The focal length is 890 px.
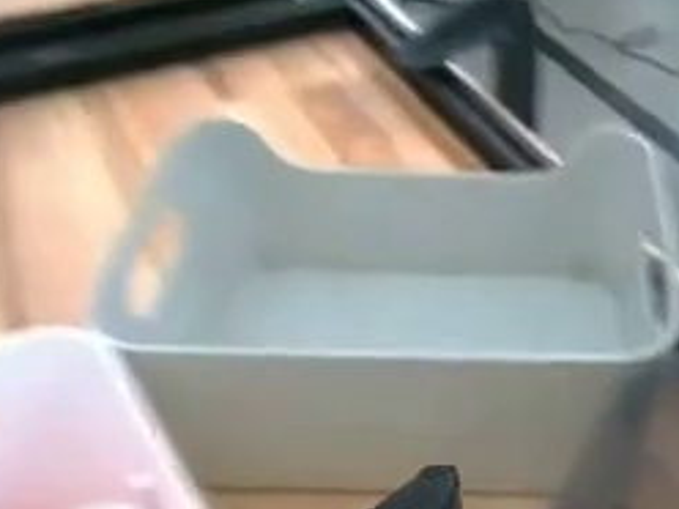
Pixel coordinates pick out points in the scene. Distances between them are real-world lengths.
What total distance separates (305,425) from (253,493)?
0.165 ft

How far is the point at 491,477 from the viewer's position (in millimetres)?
316

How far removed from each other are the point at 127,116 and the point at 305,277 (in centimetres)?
19.4

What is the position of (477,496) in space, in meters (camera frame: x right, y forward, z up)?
(0.051, 0.324, -0.091)

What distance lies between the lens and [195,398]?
30.1 centimetres

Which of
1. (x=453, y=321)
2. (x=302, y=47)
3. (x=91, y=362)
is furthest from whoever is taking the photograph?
(x=302, y=47)

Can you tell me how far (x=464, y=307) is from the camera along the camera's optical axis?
15.87 inches

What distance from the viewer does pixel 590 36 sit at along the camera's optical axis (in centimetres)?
246.2

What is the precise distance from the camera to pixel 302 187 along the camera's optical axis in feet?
1.34

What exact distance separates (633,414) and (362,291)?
172mm

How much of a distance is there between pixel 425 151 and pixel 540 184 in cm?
13.3

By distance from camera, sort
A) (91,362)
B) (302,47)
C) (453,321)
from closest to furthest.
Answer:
(91,362), (453,321), (302,47)

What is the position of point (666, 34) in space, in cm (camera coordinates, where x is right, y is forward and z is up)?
(91.9, 244.7, 62.9)

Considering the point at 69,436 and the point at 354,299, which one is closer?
the point at 69,436

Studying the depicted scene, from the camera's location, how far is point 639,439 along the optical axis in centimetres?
27.4

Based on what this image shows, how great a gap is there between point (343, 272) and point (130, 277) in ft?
0.40

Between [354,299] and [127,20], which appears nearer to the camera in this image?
[354,299]

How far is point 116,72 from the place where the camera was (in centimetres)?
60.2

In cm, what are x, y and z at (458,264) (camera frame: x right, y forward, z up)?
(5.6, 41.6, -0.4)

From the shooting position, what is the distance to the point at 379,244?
16.45 inches

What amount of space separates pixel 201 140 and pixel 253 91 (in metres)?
0.20

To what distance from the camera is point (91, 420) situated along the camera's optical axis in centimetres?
30.7

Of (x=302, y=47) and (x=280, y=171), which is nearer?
(x=280, y=171)
